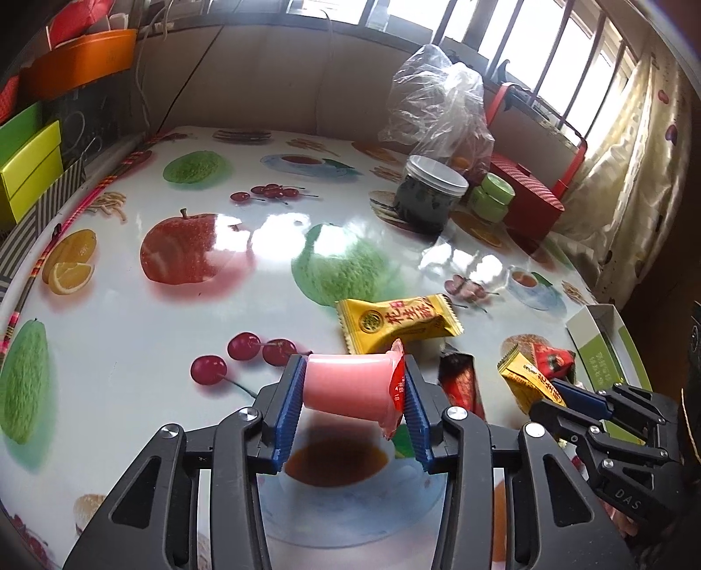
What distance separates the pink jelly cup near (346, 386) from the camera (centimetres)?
10.3
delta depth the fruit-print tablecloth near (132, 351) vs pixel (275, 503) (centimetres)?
2.2
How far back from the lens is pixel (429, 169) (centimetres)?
24.5
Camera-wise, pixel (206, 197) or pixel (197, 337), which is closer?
pixel (197, 337)
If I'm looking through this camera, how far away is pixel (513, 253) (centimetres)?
31.0
